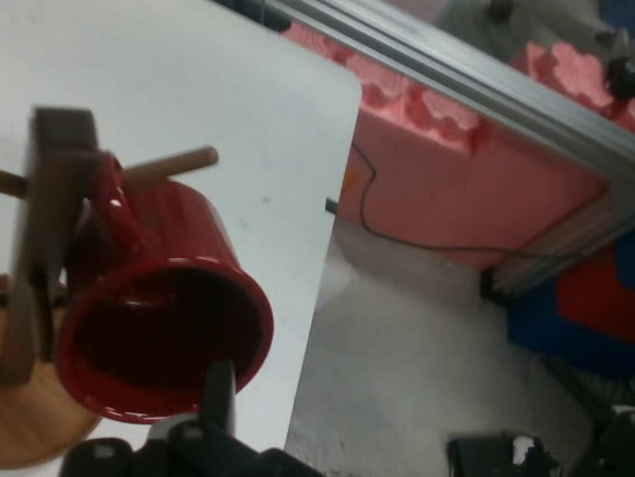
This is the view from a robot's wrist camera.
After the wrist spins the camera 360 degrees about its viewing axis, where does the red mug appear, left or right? Left
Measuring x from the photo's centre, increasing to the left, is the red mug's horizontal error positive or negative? Positive
